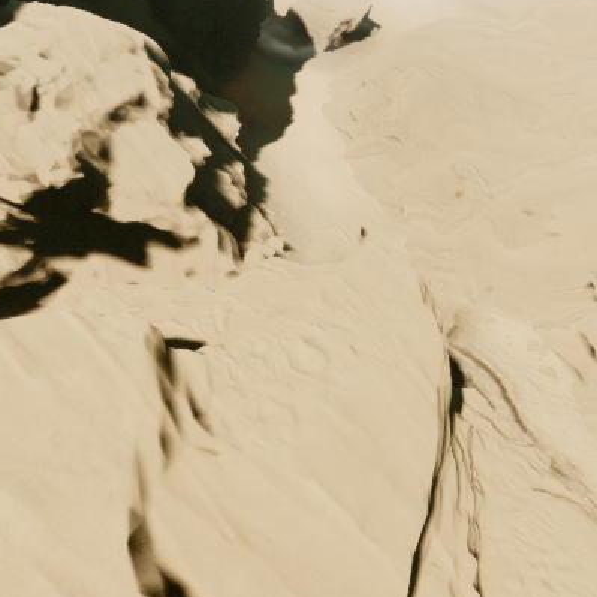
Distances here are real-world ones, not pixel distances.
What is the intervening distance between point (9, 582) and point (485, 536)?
1107 cm

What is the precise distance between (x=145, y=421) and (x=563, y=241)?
27.6m

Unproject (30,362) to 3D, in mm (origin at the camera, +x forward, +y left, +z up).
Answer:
(8796, 4824, -1157)

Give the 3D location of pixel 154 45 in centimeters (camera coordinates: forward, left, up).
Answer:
(2501, 744, 1317)

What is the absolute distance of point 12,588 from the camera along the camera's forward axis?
6823 mm

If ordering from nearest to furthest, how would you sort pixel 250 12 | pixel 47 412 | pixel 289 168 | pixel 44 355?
pixel 47 412 → pixel 44 355 → pixel 289 168 → pixel 250 12

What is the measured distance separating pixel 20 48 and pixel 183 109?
9.37 m

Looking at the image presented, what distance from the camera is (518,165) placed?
31.6m

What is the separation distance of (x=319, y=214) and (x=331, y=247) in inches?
207

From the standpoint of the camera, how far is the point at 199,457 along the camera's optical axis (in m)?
8.50

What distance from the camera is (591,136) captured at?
28940 millimetres

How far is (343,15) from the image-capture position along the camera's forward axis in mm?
54978

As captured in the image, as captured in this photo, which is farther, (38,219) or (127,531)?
(38,219)

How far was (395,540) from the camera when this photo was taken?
9.25m

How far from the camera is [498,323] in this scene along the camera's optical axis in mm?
29257

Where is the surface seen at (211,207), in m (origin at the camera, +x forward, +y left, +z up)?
(26.08, 4.67, 4.97)

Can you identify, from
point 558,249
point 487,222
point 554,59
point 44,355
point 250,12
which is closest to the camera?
point 44,355

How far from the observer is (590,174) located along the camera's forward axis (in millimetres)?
26662

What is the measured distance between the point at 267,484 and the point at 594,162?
2739cm

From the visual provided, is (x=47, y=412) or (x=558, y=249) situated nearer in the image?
(x=47, y=412)

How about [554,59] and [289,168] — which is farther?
[289,168]

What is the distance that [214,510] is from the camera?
813 cm

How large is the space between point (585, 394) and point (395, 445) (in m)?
20.5
